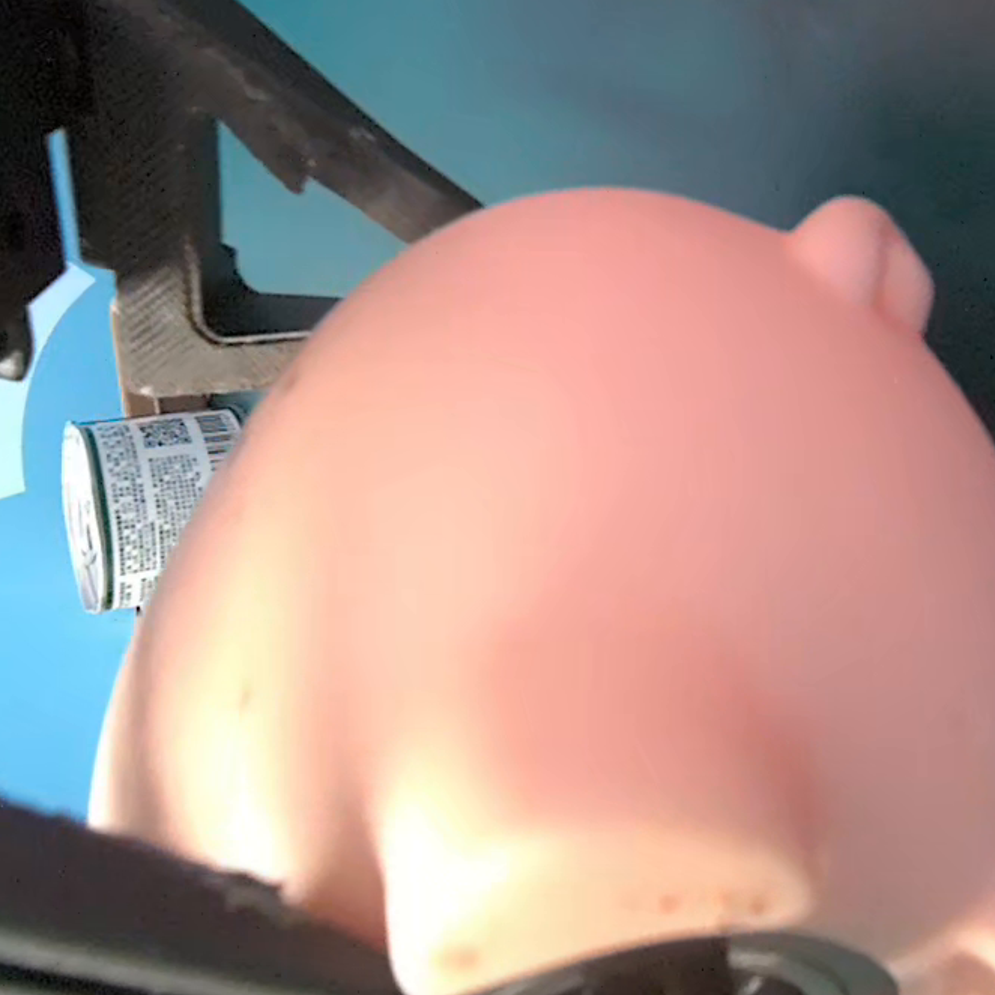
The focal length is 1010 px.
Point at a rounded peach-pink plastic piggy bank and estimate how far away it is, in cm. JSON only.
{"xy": [600, 657], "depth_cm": 7.8}
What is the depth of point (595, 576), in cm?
8.0
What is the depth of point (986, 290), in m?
0.134
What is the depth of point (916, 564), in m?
0.087
